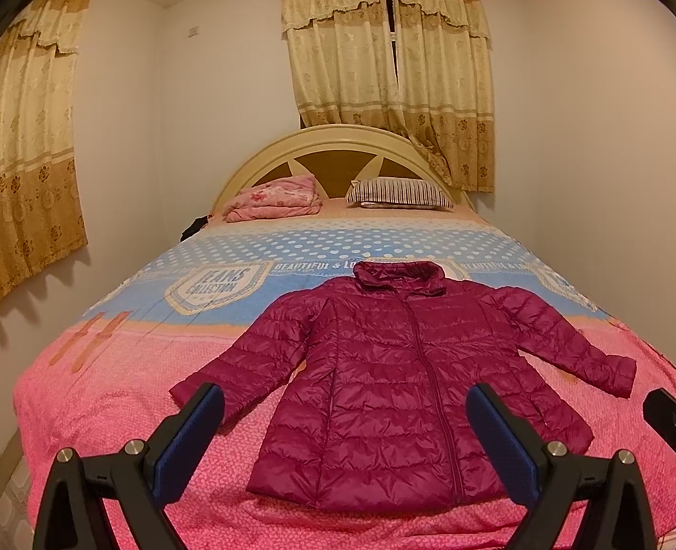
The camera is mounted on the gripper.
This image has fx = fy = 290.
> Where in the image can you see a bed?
104,400
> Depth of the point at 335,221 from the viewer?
1.44 metres.
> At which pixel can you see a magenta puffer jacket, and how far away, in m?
388,377, 0.41 metres
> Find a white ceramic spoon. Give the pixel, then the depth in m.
I'd need a view that shows the white ceramic spoon, and this one doesn't.
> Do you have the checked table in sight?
No
